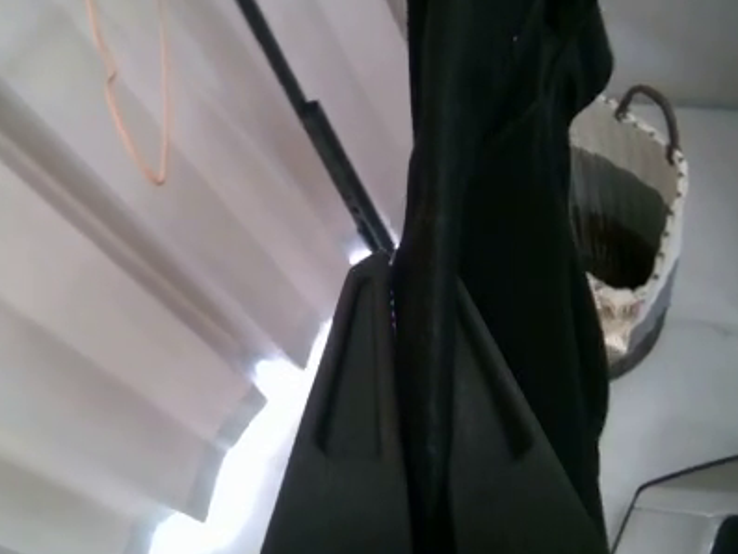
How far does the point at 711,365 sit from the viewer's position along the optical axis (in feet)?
3.657

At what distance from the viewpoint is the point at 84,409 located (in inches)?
41.93

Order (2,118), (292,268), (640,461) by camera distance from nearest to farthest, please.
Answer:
(2,118), (640,461), (292,268)

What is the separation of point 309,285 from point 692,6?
1081 millimetres

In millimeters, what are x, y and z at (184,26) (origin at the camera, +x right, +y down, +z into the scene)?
(-319, -433, 1036)

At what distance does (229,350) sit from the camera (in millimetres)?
1293

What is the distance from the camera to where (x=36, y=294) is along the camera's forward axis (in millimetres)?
947

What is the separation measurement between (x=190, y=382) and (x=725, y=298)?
3.551 feet

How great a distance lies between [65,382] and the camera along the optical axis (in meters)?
1.027

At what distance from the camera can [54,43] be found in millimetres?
872

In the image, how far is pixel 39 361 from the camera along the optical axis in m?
0.980

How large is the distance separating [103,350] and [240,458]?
39.4 cm

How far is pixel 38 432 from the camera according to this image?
101.4 centimetres

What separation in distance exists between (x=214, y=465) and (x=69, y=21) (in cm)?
89.5

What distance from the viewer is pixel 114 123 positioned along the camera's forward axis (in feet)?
3.210

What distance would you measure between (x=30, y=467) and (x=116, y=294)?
1.114ft

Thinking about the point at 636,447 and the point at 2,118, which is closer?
the point at 2,118

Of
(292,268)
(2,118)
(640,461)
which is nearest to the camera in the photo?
(2,118)

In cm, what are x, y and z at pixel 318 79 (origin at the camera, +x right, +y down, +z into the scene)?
(-10.8, -42.4, 129.7)

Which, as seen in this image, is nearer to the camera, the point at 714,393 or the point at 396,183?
the point at 714,393

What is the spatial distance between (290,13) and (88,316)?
0.697 meters

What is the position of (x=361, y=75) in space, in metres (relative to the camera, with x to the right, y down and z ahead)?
(-0.018, -0.460, 1.387)

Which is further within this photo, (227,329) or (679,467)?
(227,329)
